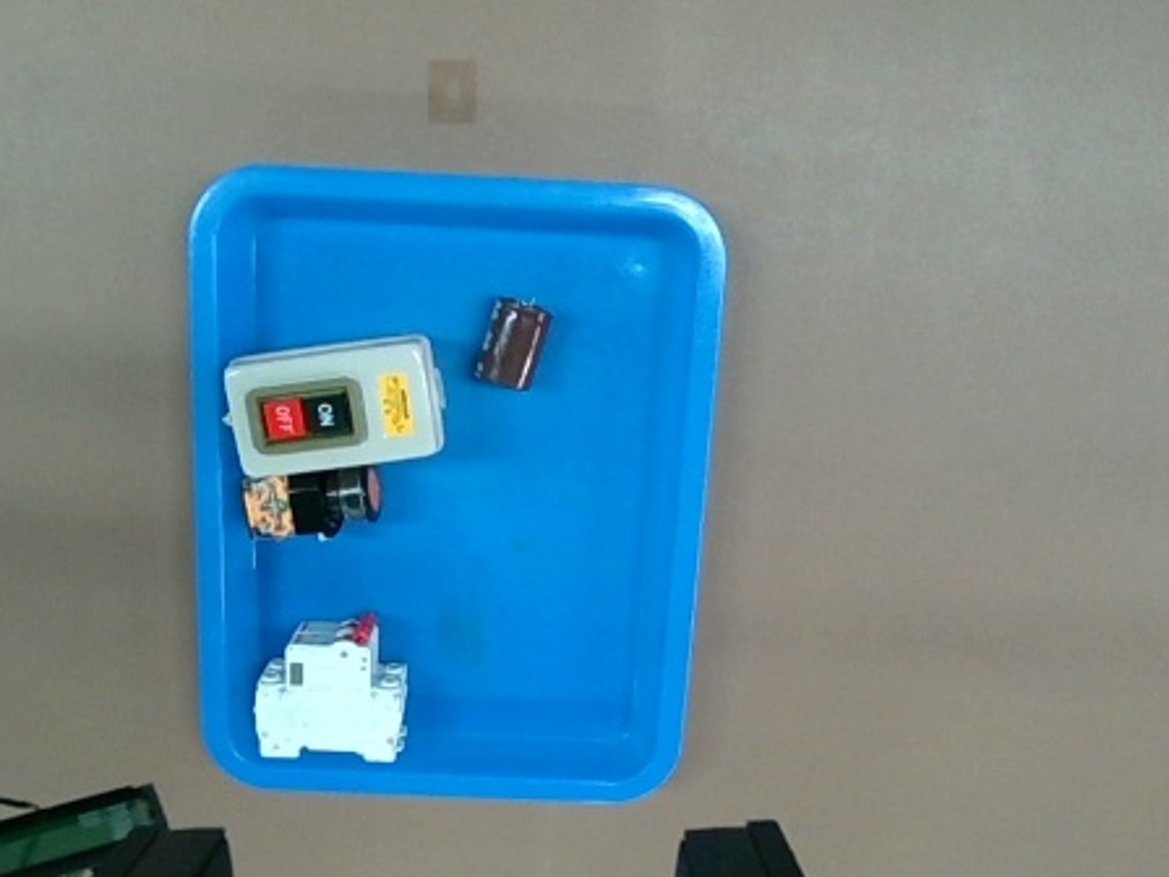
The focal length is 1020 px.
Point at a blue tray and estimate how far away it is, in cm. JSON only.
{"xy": [525, 570], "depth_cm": 56.5}
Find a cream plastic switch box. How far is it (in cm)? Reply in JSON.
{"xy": [345, 405], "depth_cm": 48.7}
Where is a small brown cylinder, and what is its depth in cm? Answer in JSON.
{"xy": [515, 340], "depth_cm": 51.0}
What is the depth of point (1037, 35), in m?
0.498
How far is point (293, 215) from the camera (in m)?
0.513
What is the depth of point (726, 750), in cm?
59.4
